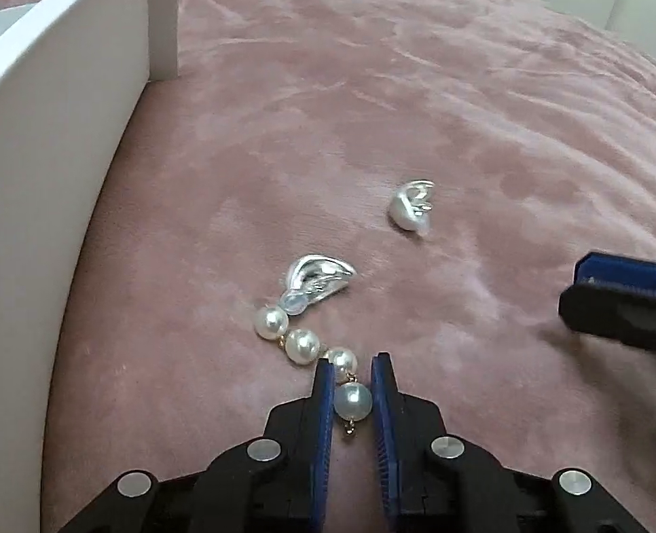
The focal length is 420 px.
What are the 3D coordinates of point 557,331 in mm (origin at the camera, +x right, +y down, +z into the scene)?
(87, 25, 141)

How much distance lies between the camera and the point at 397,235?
0.549 ft

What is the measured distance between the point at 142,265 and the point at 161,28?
147 mm

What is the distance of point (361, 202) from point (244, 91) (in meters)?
0.104

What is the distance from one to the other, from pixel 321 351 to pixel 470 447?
6.6 centimetres

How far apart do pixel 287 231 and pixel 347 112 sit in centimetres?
9.1

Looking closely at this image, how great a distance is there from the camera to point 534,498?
65mm

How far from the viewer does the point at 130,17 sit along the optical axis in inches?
5.99

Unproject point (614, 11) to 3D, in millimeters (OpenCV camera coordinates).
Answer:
(749, -681, 752)

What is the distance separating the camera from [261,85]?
0.224 m

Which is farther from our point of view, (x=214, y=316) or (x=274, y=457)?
(x=214, y=316)

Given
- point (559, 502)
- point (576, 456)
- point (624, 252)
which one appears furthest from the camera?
point (624, 252)

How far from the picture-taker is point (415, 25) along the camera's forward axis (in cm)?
32.1

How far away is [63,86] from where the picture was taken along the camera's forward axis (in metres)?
0.099

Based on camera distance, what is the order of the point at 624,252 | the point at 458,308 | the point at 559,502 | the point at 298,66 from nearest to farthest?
the point at 559,502 < the point at 458,308 < the point at 624,252 < the point at 298,66

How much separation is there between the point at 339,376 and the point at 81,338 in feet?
0.294

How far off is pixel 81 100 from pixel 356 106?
0.147m

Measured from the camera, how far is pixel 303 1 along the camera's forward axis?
0.322 metres

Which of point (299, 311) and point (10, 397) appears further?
point (299, 311)

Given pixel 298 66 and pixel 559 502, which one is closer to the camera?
pixel 559 502

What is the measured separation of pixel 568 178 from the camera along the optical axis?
0.201 meters

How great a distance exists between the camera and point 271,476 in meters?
0.074

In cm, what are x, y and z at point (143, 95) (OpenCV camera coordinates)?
(-10.8, -9.9, 21.2)
